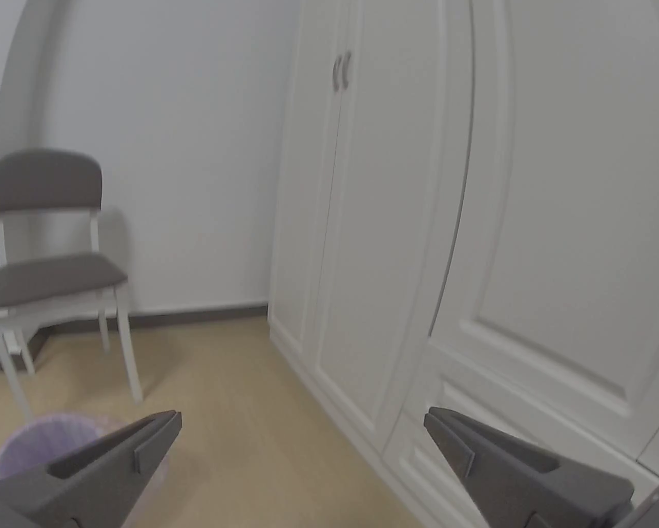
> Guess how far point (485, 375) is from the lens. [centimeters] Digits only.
37.3
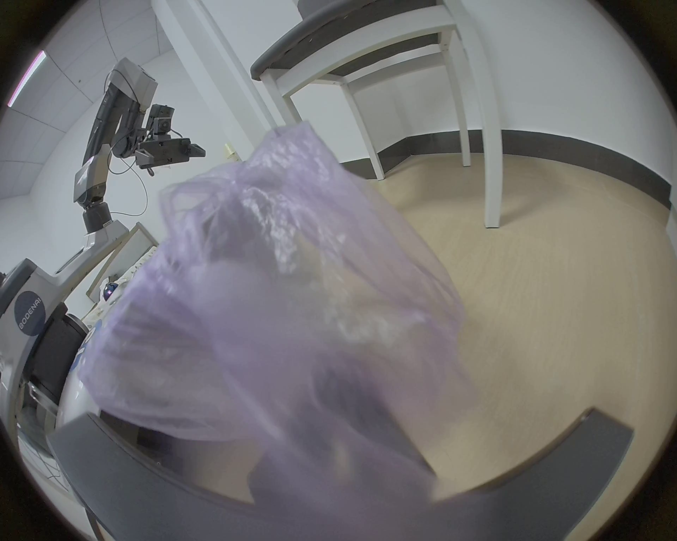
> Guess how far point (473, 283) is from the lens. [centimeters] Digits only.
23.9
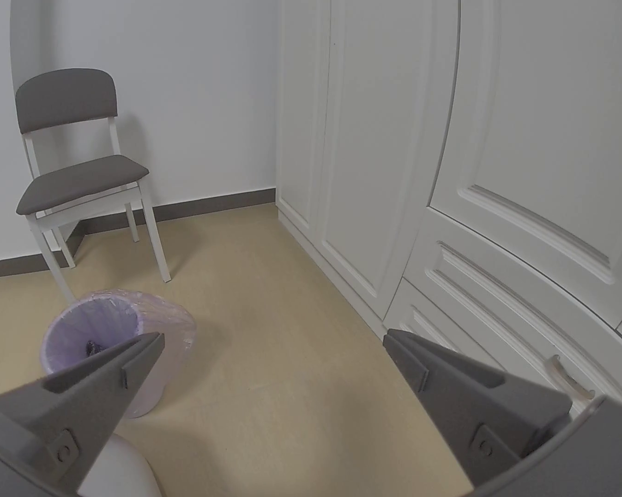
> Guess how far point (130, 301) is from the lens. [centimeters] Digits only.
41.6
